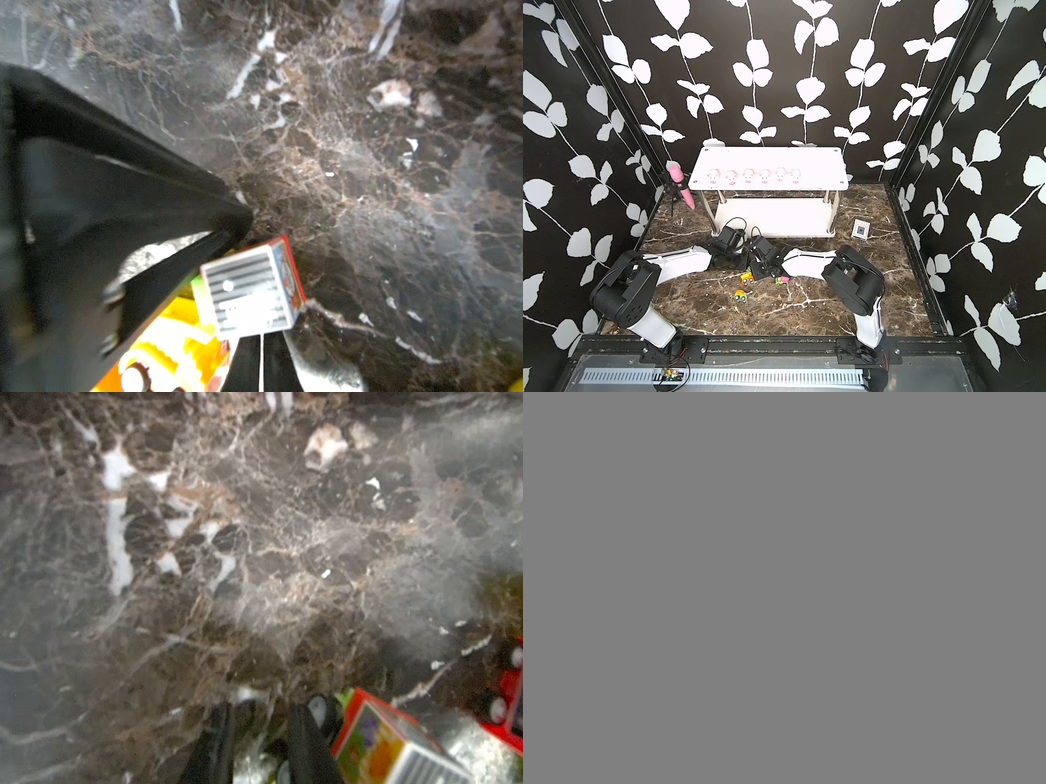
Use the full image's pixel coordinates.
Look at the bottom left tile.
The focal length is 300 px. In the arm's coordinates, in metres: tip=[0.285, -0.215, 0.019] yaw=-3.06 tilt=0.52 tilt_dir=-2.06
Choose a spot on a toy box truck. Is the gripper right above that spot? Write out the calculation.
Toy box truck: pixel (396, 765)
Going straight down, the gripper lands at: (256, 707)
Gap right in the image ~ 0.023 m
Gap up in the image ~ 0.002 m
Image right, in the arm's axes = (cos(yaw), sin(yaw)) = (cos(-3.06), sin(-3.06)) = (-0.997, -0.082)
Image up, in the arm's axes = (-sin(yaw), cos(yaw)) = (0.082, -0.997)
Move = gap right * image right + gap up * image up = 0.023 * (-0.997, -0.082) + 0.002 * (0.082, -0.997) = (-0.023, -0.004) m
Goal = tip + move = (0.285, -0.215) + (-0.023, -0.004) = (0.262, -0.219) m
Distance to move = sqrt((-0.023)**2 + (-0.004)**2) = 0.023 m
Lined up (within 0.02 m)? 0.023 >= 0.02, so no
